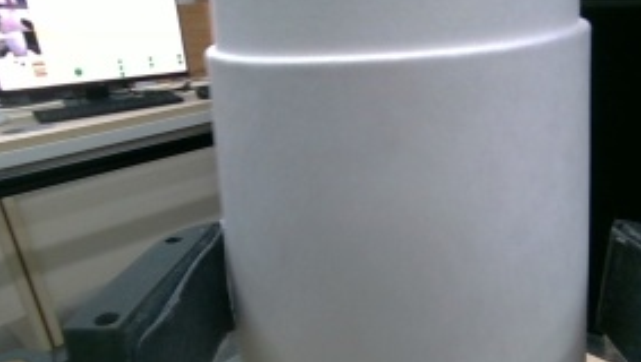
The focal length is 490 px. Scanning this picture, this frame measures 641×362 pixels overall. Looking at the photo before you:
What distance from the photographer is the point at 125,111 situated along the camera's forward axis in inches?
62.59

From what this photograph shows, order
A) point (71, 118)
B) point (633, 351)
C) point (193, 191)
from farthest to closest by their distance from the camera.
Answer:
point (193, 191)
point (71, 118)
point (633, 351)

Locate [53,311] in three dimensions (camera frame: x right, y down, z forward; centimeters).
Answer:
(-78.1, 38.5, 148.3)

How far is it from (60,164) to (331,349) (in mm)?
1140

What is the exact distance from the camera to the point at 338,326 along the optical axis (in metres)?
0.07

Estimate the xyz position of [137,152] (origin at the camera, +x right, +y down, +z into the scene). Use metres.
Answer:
(-0.415, -0.062, 1.165)

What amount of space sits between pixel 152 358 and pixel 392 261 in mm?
37

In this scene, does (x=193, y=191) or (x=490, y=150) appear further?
(x=193, y=191)

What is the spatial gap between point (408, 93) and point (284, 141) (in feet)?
0.06

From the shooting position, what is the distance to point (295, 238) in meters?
0.07

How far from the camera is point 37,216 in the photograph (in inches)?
55.93

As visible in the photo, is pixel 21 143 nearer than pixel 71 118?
Yes

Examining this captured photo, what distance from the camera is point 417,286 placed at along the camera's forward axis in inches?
2.53

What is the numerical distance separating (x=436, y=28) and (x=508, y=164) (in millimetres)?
20

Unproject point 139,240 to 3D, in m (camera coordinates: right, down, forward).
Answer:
(-0.585, 0.198, 1.642)

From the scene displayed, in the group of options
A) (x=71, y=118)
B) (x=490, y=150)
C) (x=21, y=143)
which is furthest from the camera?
(x=71, y=118)

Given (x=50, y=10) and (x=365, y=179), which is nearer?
(x=365, y=179)

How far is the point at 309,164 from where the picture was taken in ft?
0.21

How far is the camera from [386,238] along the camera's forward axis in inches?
2.50

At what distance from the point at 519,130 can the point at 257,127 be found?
3.5 centimetres

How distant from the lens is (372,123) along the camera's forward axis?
0.199 ft

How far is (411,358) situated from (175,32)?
1.88m

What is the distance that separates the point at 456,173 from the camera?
0.06 meters
